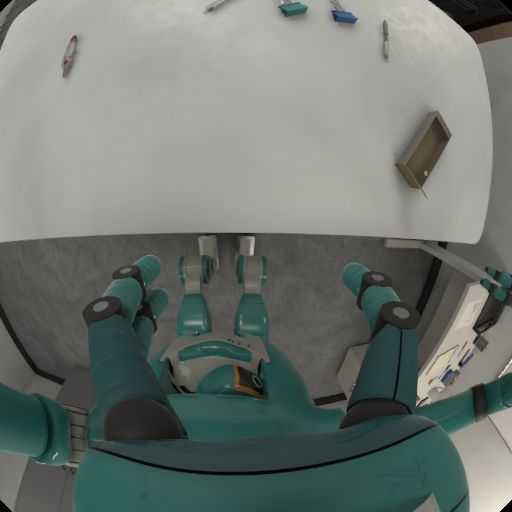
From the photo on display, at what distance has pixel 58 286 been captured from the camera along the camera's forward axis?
44.53 inches

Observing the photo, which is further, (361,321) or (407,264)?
(361,321)

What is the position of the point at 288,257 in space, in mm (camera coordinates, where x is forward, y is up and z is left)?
(1219, -9, -187)

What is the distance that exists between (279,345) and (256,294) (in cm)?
97.7

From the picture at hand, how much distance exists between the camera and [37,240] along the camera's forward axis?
38.50 inches

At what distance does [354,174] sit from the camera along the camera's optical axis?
340 mm

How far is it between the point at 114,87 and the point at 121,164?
154mm

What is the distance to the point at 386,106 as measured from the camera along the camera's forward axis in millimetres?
289

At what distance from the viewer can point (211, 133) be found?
0.967 ft

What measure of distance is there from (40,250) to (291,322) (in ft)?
6.438

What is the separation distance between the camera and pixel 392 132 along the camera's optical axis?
310 millimetres

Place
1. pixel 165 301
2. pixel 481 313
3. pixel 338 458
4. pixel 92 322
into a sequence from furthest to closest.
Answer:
1. pixel 481 313
2. pixel 165 301
3. pixel 92 322
4. pixel 338 458

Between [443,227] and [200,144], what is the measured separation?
1.962ft

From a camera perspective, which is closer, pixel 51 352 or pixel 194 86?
pixel 194 86

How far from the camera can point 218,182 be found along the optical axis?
12.86 inches

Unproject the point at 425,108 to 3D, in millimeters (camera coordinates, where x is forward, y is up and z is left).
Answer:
(286, 331, -380)

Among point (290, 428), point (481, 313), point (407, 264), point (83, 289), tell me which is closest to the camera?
point (290, 428)

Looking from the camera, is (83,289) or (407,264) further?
(407,264)

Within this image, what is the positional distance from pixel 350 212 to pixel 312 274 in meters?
0.949

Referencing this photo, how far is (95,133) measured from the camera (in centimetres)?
26.1

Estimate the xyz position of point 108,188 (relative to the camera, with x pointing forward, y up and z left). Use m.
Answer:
(0.304, 0.121, 0.264)

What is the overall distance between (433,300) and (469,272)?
2.192ft

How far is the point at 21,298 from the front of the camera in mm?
1124
